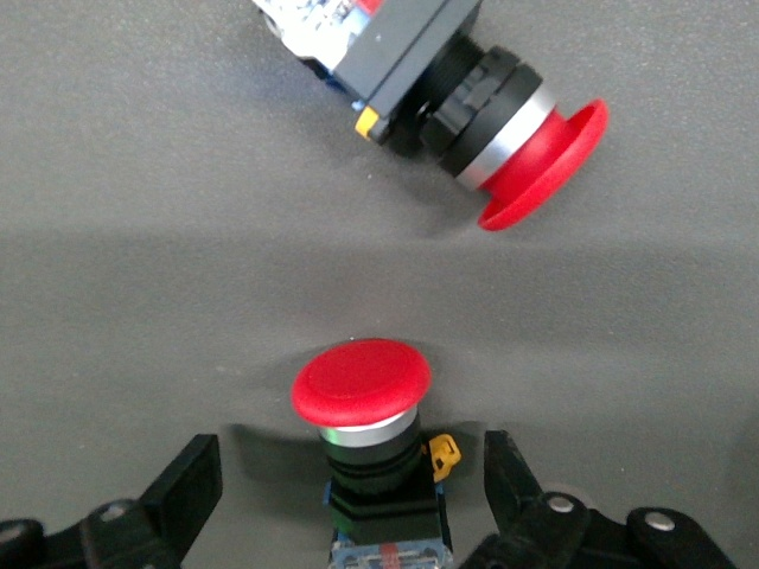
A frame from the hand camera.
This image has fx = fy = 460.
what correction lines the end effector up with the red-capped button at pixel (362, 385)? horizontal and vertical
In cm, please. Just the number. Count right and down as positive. +0.5, -4.1
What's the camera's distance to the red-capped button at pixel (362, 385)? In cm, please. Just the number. 11.9
